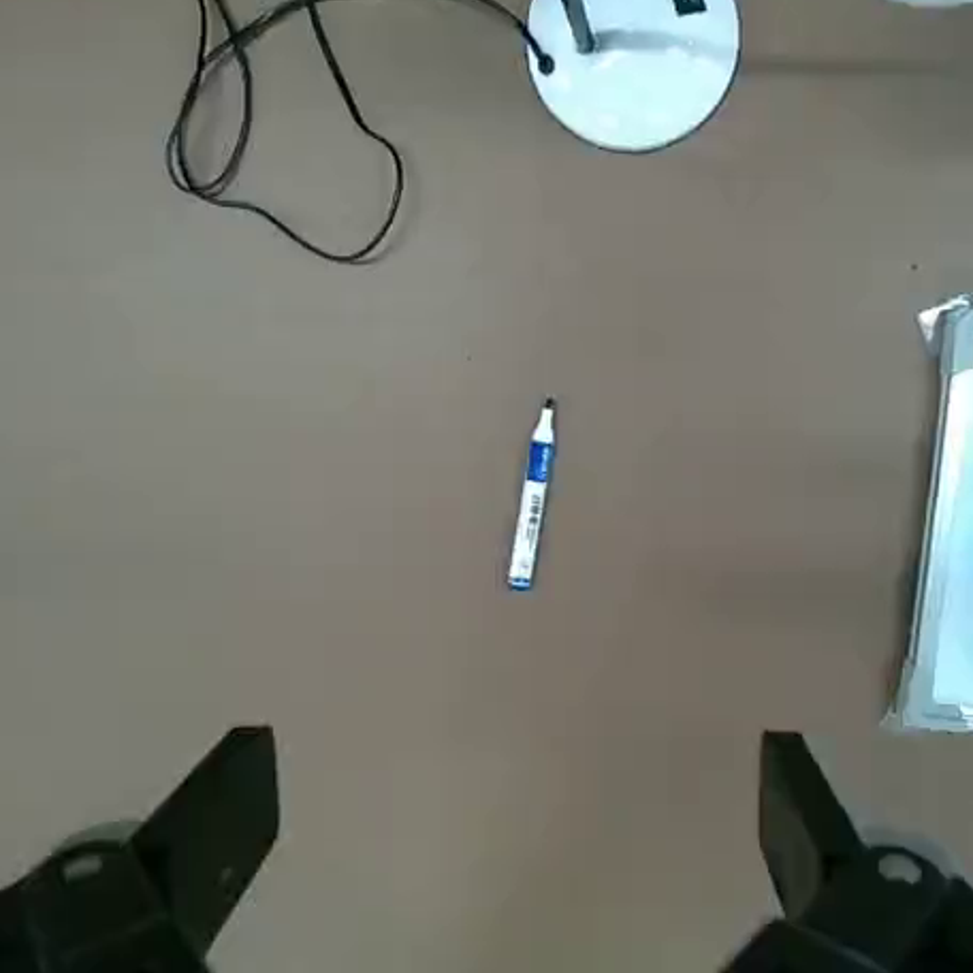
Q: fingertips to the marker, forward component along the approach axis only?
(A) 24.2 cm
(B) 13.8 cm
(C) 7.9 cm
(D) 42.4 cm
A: D
